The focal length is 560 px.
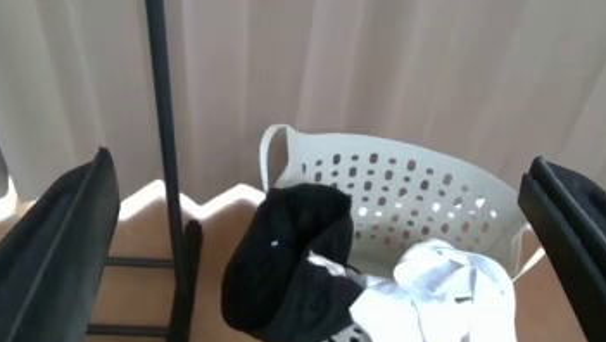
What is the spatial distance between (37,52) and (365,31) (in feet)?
1.998

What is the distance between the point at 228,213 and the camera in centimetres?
131.2

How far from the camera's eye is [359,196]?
3.642 ft

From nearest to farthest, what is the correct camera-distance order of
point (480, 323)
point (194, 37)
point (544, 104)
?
point (480, 323) → point (194, 37) → point (544, 104)

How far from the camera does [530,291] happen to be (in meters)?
1.243

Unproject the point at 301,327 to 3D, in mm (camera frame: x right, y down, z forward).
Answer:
(-2, 201, 718)

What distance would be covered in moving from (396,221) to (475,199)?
7.14 inches

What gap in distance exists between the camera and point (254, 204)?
4.379ft

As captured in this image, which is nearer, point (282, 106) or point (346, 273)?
point (346, 273)

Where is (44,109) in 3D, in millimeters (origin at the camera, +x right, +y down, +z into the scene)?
(-522, -124, 1125)

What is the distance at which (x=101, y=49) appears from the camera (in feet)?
3.339

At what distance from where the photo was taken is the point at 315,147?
1014 millimetres

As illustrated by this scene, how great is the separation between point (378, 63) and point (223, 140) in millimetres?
351

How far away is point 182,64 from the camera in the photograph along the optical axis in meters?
1.030

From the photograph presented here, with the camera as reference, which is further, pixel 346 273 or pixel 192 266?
pixel 192 266

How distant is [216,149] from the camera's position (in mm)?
1185

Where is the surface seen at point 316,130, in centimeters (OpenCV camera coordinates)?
(2.8, -8.3, 117.9)

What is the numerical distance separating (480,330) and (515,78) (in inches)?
21.86

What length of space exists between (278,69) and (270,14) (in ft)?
0.360

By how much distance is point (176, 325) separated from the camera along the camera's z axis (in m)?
1.040

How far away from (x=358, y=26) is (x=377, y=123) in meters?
0.213

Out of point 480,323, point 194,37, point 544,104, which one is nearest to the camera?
point 480,323

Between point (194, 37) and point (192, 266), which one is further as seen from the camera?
point (192, 266)
